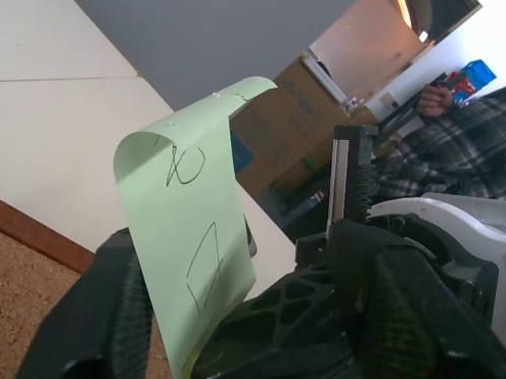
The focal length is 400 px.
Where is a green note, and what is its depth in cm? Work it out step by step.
Location: (189, 257)
Edge pixels: (170, 364), (196, 102)
Size in pixels = sqrt((196 - 170)^2 + (364 - 102)^2) = 263 px
Actual size: about 5.8 cm
Distance = focal length * actual size / size in pixels = 400 * 5.8 / 263 = 8.8 cm
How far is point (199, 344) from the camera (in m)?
0.09
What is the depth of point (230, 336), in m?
0.10
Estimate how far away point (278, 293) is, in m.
0.10
